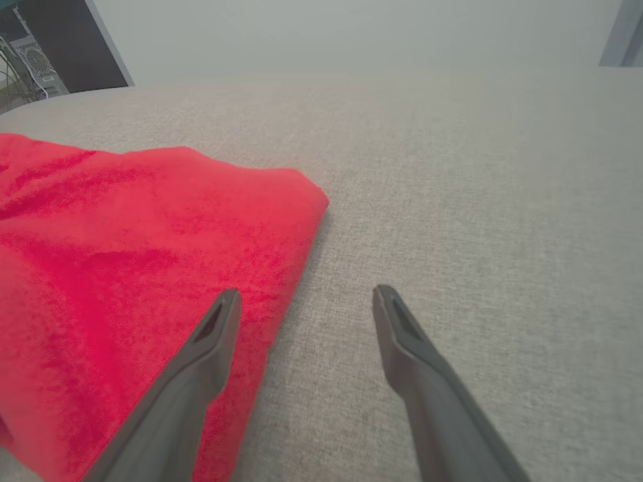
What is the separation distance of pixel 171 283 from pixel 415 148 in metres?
0.162

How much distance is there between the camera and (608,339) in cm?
11.6

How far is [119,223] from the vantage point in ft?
0.460

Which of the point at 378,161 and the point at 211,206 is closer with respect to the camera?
the point at 211,206

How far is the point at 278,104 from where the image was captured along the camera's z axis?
0.965 ft

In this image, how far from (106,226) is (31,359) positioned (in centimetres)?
6.0

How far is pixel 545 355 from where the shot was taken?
0.115 meters

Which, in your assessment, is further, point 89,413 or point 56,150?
point 56,150

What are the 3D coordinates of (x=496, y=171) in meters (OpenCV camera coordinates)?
(0.094, -0.037, 0.186)

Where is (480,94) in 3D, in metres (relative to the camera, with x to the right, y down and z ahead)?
(0.117, -0.108, 0.259)

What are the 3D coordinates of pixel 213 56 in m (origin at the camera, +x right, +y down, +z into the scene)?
(-0.233, -0.397, 0.729)

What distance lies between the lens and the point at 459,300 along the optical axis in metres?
0.133

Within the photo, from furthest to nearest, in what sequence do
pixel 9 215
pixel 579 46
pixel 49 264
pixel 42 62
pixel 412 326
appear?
pixel 42 62, pixel 579 46, pixel 9 215, pixel 49 264, pixel 412 326

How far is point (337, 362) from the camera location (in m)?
0.123

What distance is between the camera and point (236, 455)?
0.331ft

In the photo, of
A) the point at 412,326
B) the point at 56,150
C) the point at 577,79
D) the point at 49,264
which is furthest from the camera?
the point at 577,79

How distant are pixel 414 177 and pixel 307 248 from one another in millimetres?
82

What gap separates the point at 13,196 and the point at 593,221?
0.272 m

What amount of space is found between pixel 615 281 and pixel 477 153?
0.098 m

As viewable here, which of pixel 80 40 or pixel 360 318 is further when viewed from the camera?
pixel 80 40

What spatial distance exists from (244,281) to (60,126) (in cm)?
37.2

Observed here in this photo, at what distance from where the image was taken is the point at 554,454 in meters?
0.096

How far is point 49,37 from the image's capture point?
125.1 cm
